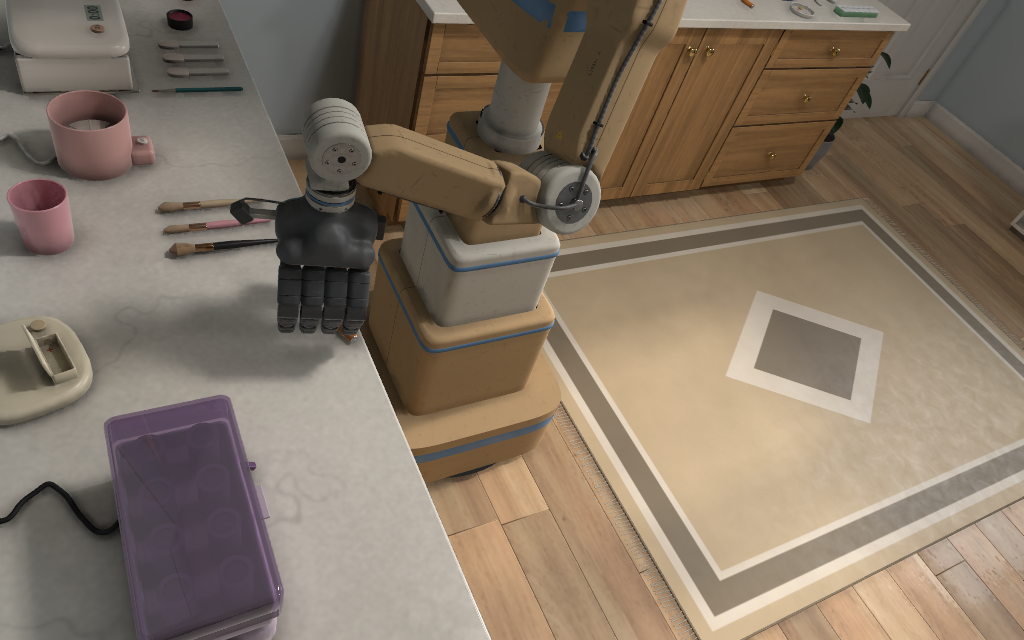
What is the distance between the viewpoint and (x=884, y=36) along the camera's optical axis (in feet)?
9.050

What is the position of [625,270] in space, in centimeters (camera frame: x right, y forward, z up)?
(40.3, 261.8, 17.6)

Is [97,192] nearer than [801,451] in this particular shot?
Yes

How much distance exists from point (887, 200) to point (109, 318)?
3.413m

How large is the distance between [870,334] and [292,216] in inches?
95.51

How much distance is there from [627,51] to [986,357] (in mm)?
2537

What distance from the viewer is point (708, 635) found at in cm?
177.0

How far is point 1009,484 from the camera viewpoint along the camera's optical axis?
7.789 ft

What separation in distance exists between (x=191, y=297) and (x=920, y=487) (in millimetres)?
2169

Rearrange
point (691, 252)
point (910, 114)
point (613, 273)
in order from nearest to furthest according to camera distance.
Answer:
1. point (613, 273)
2. point (691, 252)
3. point (910, 114)

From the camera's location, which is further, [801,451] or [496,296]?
[801,451]

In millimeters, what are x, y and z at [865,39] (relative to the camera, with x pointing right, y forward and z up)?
(1305, 2722, 1036)

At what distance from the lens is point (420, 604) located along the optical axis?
0.850m

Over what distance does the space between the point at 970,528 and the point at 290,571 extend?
215.9cm

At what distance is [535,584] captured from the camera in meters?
1.754

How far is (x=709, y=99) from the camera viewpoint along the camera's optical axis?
260.4 centimetres

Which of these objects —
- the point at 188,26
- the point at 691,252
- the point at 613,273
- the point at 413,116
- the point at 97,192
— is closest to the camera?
the point at 97,192

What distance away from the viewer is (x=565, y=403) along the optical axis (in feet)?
7.025

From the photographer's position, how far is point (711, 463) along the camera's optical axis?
212.7cm

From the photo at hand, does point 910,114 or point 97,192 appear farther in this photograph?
point 910,114

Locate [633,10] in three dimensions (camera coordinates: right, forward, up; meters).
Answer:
(0.151, 0.918, 0.385)

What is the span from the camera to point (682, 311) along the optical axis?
8.350 ft

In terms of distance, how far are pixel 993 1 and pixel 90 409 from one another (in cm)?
441.2
